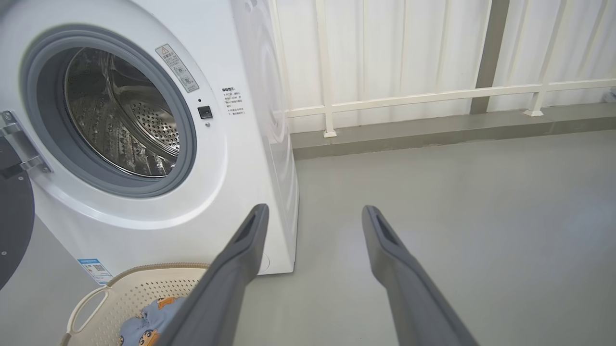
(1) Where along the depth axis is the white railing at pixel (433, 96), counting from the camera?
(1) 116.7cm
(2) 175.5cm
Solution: 1
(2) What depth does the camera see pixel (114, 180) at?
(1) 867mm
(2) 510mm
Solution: 2
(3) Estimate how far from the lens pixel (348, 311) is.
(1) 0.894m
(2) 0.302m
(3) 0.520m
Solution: 3
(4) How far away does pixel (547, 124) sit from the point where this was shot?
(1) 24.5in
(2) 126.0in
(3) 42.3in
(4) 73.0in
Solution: 3
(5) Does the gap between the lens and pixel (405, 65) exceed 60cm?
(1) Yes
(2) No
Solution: 1
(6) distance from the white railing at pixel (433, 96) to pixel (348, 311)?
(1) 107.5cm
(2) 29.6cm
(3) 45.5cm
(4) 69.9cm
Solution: 1
